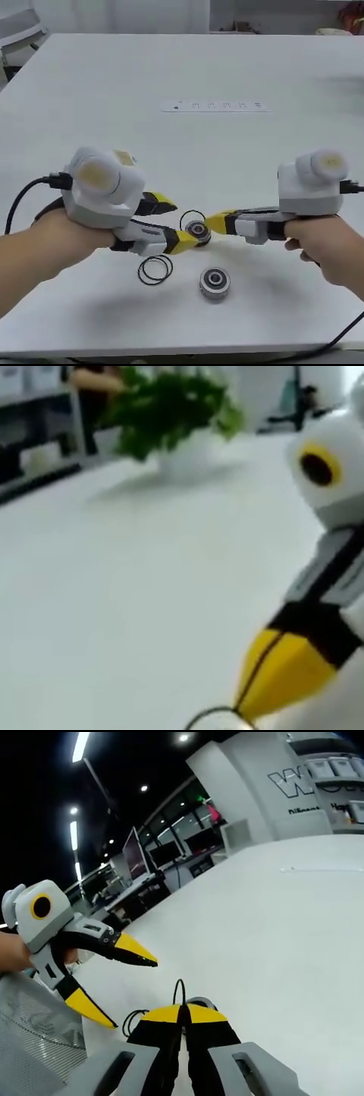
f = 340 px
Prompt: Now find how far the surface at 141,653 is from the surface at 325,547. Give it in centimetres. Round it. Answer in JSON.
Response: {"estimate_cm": 17}

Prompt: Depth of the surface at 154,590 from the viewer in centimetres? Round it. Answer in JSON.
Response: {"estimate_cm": 36}

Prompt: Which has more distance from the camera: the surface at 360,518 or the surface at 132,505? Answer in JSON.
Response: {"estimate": "surface at 132,505"}

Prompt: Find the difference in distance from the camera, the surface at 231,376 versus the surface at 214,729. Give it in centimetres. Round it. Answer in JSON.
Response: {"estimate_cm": 377}

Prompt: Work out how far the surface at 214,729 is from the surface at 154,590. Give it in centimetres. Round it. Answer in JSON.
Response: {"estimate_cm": 19}

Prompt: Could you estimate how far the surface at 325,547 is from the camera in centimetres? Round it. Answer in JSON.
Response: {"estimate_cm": 20}

